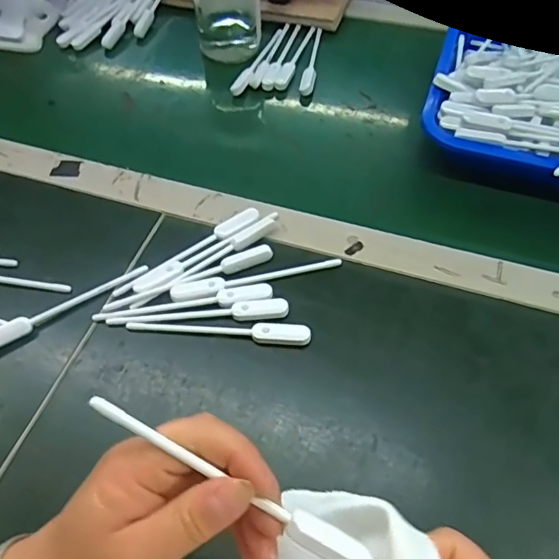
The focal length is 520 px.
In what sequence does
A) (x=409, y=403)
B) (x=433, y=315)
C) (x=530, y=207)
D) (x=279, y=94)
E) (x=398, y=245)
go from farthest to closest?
(x=279, y=94) > (x=530, y=207) > (x=398, y=245) > (x=433, y=315) > (x=409, y=403)

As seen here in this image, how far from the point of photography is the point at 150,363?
1.281ft

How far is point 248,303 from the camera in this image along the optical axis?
1.346 ft

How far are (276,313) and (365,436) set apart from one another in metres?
0.114

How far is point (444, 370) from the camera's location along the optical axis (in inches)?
15.04

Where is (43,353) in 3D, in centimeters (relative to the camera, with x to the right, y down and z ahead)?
(-23.3, 7.2, 50.9)

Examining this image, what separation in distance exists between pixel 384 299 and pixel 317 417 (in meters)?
0.116

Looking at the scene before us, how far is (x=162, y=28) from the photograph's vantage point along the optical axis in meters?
0.677

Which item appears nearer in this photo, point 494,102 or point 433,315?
point 433,315

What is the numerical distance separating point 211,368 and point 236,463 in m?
0.171

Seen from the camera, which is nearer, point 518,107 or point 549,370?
point 549,370

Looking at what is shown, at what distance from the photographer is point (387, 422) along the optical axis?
0.361 m

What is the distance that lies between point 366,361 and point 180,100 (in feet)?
1.251

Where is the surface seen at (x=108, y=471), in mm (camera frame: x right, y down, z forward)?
(-71, 80, 214)

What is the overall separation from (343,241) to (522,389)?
183 millimetres

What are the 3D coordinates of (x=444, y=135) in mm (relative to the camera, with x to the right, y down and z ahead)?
(154, -135, 486)

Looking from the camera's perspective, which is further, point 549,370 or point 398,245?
point 398,245

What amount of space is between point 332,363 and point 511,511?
14.9cm

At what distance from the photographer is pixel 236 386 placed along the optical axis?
0.380m

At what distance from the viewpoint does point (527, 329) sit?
396mm

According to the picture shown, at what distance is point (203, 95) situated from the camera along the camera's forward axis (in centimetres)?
60.0

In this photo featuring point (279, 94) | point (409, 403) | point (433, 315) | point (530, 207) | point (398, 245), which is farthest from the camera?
point (279, 94)

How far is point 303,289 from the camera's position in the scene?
1.406 feet
